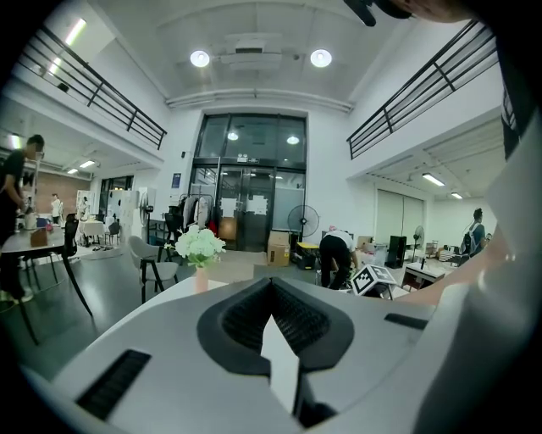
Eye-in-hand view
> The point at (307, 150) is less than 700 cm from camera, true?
yes
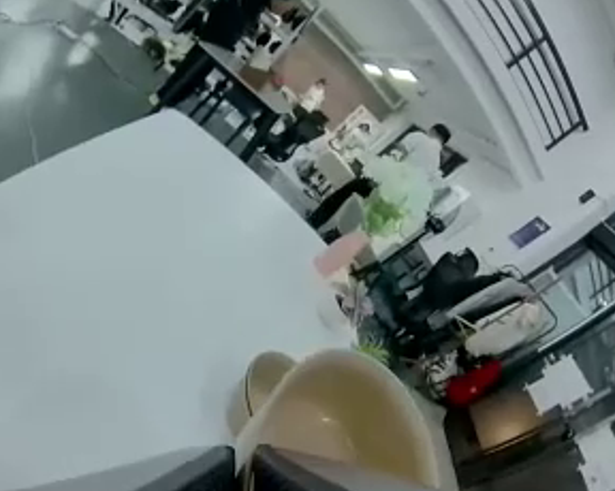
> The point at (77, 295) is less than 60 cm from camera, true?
yes
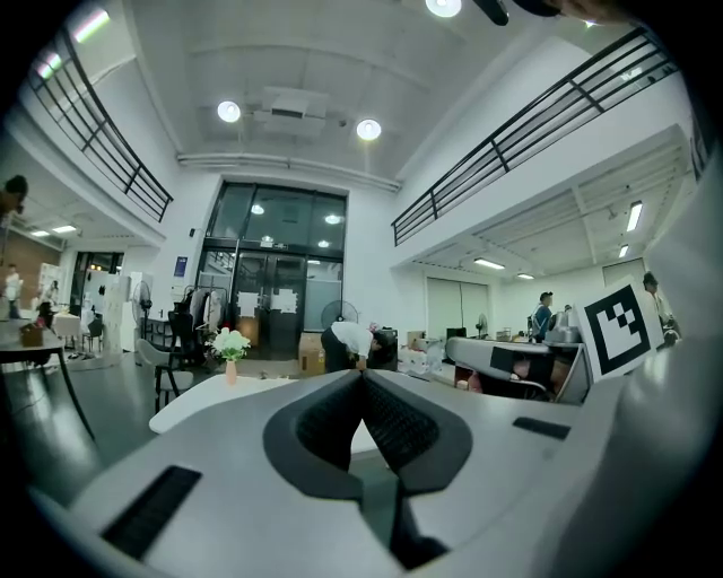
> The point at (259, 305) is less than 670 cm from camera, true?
yes
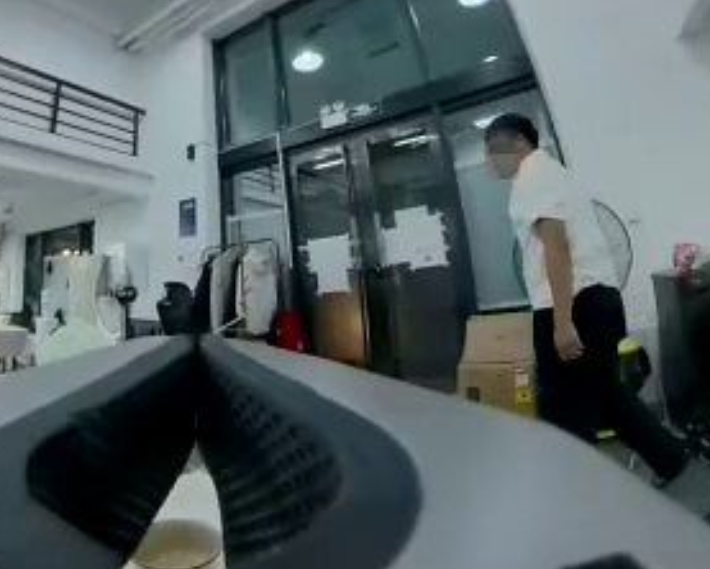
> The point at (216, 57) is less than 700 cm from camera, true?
yes
